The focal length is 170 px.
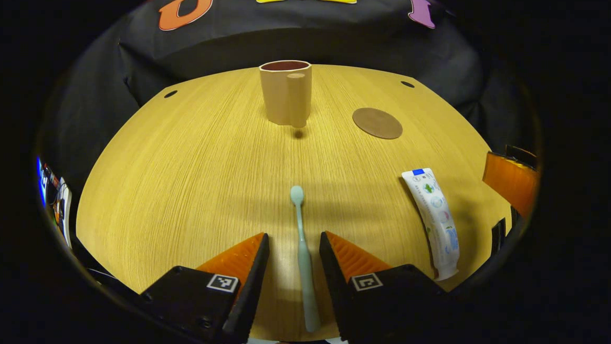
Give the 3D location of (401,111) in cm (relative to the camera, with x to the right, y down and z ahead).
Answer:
(20.6, -14.4, 29.1)

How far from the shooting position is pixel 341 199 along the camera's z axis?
0.173 m

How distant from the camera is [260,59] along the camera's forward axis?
1.445 feet

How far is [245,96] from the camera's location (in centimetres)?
31.1

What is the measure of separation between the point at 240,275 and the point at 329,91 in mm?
374

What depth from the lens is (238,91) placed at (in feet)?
1.078

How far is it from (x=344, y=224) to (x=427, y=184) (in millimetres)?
116

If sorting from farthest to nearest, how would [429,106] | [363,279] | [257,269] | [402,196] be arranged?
[429,106] > [402,196] > [257,269] > [363,279]

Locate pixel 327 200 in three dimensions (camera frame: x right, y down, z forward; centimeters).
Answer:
(2.4, 3.4, 17.2)

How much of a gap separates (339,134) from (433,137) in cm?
19.7

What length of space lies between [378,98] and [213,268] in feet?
1.356

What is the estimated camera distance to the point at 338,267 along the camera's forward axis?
9.0 cm

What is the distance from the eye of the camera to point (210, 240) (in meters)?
0.138

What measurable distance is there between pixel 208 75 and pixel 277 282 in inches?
26.86

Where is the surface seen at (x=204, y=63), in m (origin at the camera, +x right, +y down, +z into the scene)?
(-0.358, -0.449, 0.405)

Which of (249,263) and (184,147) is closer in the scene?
(249,263)

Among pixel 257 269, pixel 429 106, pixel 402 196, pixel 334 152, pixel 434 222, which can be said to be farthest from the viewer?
pixel 429 106

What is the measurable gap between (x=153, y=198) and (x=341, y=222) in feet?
0.804

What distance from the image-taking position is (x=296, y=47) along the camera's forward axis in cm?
41.0

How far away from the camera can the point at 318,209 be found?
0.166 m

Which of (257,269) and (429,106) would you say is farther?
(429,106)

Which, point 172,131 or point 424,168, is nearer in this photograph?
point 424,168

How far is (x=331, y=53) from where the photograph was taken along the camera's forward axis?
43.9 centimetres
